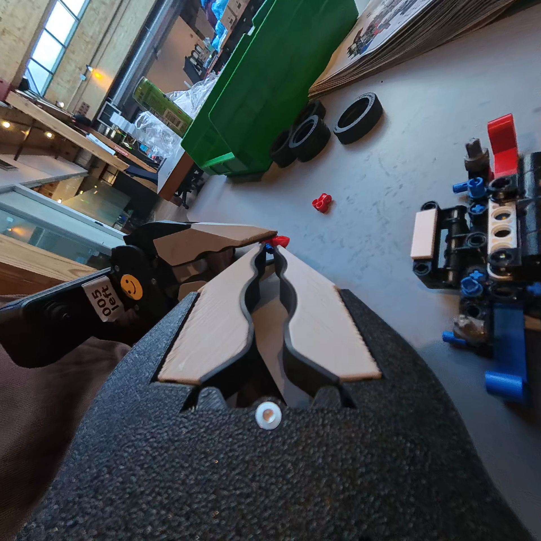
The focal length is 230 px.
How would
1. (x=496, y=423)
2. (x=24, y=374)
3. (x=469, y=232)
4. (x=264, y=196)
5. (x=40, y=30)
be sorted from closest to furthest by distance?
(x=496, y=423)
(x=469, y=232)
(x=24, y=374)
(x=264, y=196)
(x=40, y=30)

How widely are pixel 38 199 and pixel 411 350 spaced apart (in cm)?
549.7

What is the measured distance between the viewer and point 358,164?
19.6 centimetres

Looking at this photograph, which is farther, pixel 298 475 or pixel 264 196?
pixel 264 196

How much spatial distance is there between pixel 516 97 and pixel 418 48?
121 millimetres

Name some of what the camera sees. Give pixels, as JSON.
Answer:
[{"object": "blue pin", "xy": [268, 248]}]

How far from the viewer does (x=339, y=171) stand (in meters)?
0.21

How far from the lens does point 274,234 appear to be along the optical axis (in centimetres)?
15.8

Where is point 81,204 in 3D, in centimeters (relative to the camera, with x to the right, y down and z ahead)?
(-411.1, -142.3, 493.2)

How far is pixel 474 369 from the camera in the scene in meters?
0.09

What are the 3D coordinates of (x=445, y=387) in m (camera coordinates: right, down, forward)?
(0.074, 0.049, 0.096)

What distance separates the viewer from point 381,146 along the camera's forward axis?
185 mm

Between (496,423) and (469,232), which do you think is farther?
(469,232)

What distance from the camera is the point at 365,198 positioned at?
17.5 cm

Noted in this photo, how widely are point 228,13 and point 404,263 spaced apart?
143.54 inches

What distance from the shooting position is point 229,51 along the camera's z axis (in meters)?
3.12

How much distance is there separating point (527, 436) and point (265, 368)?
0.14 meters

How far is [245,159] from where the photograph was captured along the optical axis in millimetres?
309
